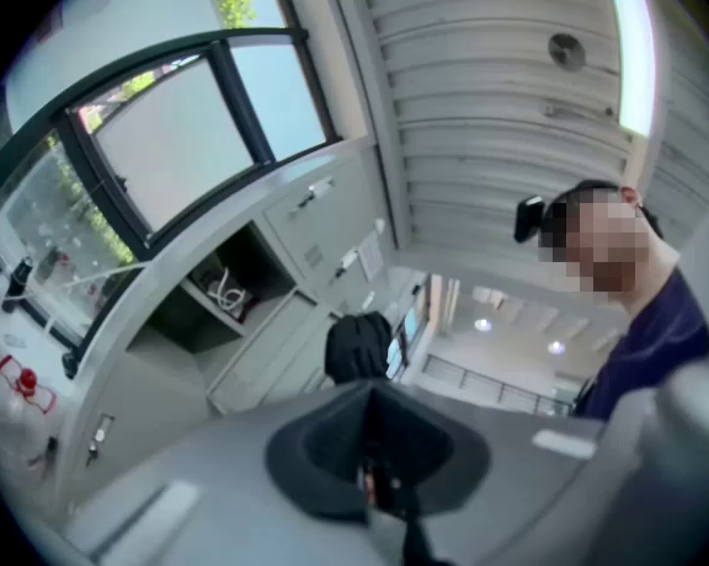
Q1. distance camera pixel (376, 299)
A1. From where the picture was taken, pixel (376, 299) is about 1.007 m away.

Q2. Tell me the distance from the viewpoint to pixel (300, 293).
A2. Pixel (300, 293) sits 0.564 m from the camera.

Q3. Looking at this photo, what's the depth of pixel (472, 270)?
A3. Looking through the camera, pixel (472, 270) is about 1.640 m away.

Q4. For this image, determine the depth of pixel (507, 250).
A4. The scene depth at pixel (507, 250) is 1.463 m.

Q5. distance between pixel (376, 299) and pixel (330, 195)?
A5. distance from pixel (376, 299) to pixel (330, 195) is roughly 0.605 m

